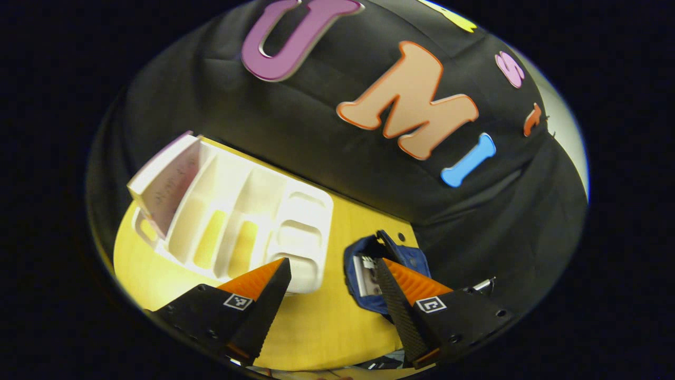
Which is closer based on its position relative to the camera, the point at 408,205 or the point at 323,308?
the point at 323,308

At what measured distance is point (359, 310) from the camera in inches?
14.95

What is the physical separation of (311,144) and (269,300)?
0.43 m

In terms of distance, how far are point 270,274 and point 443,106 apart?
485mm

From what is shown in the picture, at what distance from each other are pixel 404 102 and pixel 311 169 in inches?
13.82

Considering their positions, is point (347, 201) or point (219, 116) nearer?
point (219, 116)

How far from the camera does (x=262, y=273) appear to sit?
10.8 cm

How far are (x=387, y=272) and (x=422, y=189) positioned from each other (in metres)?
0.52

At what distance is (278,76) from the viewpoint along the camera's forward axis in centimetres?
26.6

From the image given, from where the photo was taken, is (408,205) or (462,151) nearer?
(462,151)

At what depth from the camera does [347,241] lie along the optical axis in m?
0.54

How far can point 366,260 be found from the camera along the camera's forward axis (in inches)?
19.04

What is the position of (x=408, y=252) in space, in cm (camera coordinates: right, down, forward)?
(28.3, 27.1, 60.8)

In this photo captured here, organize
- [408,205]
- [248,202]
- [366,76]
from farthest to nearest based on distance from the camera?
[408,205] → [248,202] → [366,76]

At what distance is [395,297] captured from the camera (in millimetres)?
88

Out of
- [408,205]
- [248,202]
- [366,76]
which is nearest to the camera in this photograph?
[366,76]

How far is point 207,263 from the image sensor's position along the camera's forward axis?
268 mm

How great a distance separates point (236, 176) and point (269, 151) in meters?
0.18

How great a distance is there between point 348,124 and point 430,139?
229 mm

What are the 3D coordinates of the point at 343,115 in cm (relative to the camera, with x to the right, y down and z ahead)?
(1.0, -20.9, 36.1)

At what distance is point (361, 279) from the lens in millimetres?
428

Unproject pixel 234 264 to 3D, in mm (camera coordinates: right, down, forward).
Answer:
(-255, 195, 322)

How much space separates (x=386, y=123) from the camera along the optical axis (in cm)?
36.9
